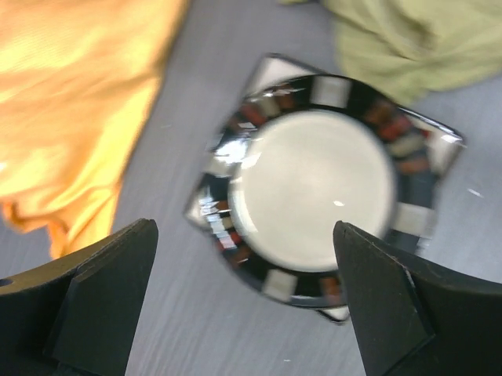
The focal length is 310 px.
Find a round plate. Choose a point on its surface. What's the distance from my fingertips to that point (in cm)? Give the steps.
Where the fingertips would meet: at (244, 227), depth ≈ 14.9 cm
Round plate: at (316, 152), depth ≈ 31.3 cm
Ahead = object depth − fingertip depth = 31.3 − 14.9 = 16.4 cm
Right of the fingertips ≈ 6.9 cm
Down from the fingertips ≈ -5.6 cm
Total distance = √(ahead² + right² + down²) = √(16.4² + 6.9² + (-5.6)²) = 18.7 cm
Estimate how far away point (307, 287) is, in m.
0.293
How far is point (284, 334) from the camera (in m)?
0.332
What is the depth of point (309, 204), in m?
0.315
